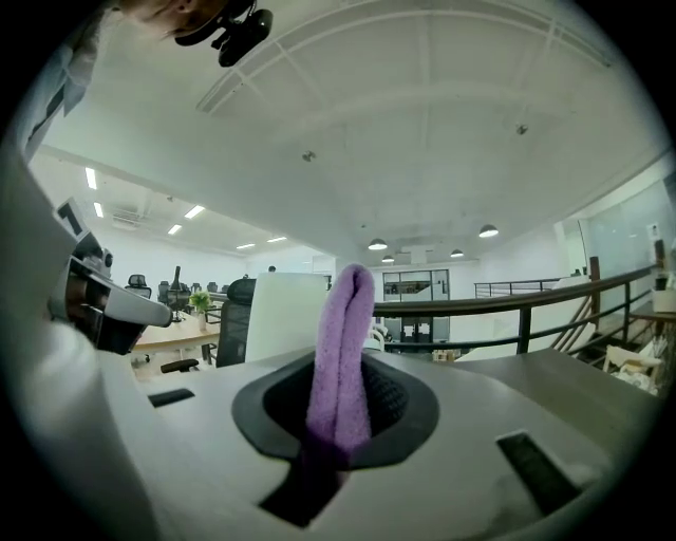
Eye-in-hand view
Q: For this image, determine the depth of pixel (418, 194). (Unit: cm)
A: 339.8 cm
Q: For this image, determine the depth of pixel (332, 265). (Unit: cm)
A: 562.8 cm
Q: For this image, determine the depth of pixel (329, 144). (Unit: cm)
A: 228.2 cm
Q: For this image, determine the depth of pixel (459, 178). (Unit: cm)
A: 271.0 cm
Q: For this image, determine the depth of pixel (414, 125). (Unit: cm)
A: 187.6 cm
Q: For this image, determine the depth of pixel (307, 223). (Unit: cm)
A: 353.7 cm
